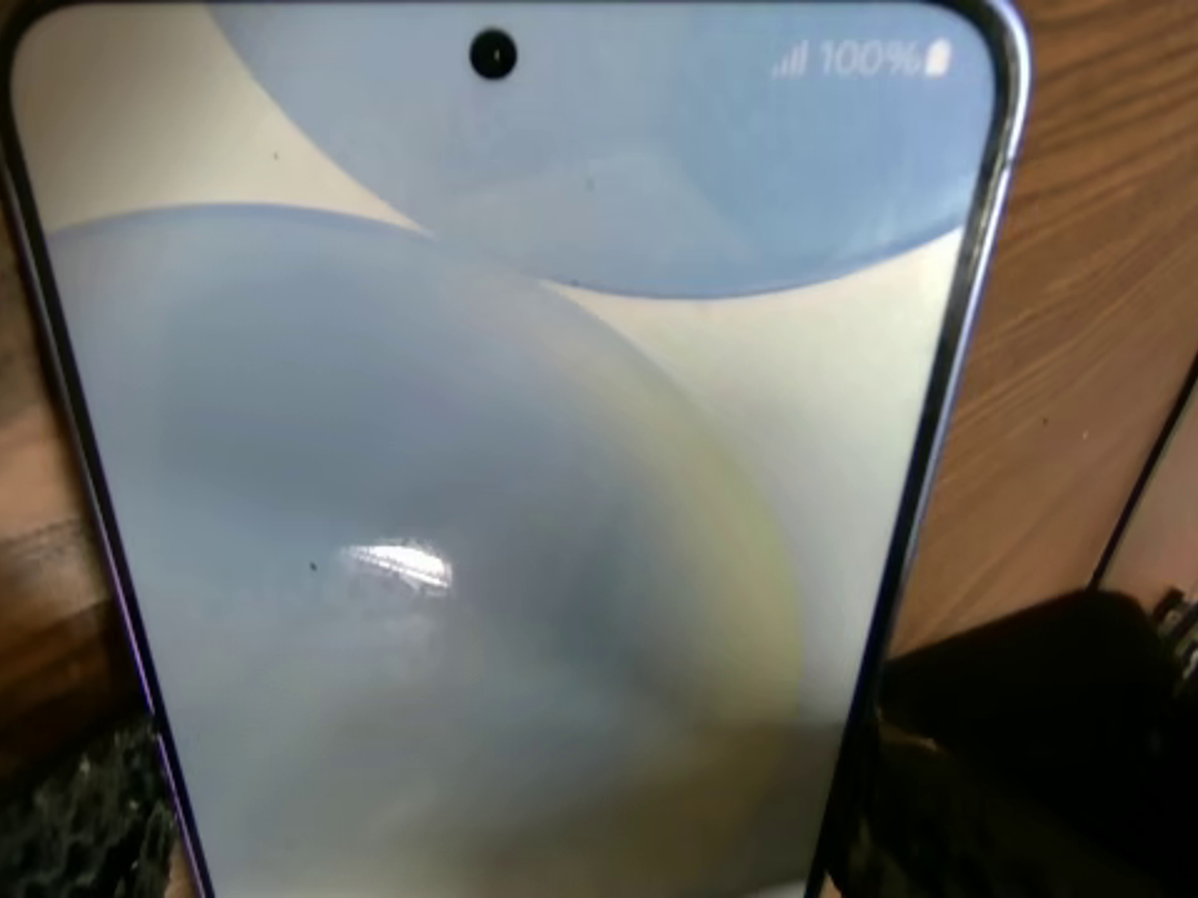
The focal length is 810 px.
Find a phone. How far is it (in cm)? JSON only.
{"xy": [505, 270], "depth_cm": 6.3}
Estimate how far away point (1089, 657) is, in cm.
12.2
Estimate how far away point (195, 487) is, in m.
0.072
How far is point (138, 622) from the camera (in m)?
0.078
